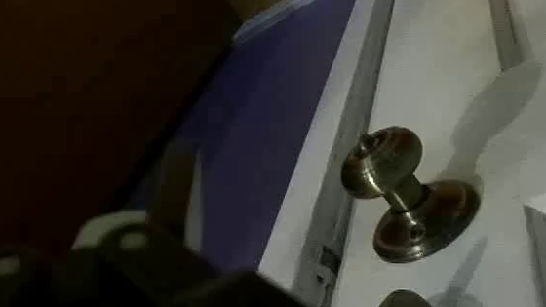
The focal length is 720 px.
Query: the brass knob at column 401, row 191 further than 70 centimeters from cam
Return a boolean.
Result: False
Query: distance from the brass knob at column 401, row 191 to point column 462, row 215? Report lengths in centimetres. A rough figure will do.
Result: About 4 centimeters
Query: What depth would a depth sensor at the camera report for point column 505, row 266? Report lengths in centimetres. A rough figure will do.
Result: About 35 centimeters
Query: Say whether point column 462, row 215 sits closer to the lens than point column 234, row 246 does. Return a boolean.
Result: True
